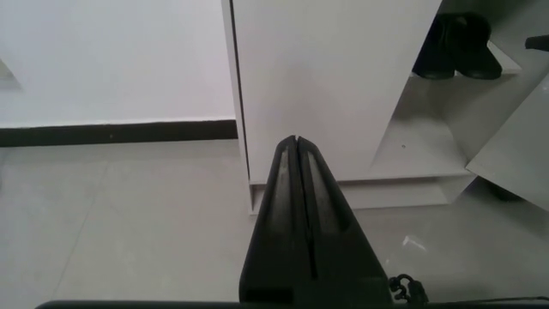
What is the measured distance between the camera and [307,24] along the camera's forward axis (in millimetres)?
283

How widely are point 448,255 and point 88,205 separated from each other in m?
0.752

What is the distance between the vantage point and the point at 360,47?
0.306 metres

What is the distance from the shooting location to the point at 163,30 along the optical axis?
50.7 centimetres

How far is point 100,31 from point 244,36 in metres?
0.372

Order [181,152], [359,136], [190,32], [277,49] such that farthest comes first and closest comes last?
[181,152], [190,32], [359,136], [277,49]

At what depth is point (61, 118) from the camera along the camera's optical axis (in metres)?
0.634

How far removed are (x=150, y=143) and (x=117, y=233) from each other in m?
0.229

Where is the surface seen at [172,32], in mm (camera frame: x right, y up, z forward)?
(-183, 232, 511)

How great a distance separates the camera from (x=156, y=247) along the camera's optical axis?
0.539 metres

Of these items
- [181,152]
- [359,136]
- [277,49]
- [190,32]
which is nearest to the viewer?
[277,49]

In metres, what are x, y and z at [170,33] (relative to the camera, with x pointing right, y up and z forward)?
(-0.188, 0.231, 0.512)

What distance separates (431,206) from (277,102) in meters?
0.467

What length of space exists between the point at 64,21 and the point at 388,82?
21.75 inches

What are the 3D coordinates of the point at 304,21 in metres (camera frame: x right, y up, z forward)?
(0.033, 0.139, 0.281)

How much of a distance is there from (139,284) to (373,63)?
0.522m

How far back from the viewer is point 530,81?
386 millimetres

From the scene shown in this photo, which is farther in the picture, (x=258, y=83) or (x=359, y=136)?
(x=359, y=136)

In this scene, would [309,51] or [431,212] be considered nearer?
[309,51]

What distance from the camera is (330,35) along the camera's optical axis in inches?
11.57

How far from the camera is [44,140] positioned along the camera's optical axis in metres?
0.666

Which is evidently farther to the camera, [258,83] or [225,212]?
[225,212]

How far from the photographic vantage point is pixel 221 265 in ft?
1.703
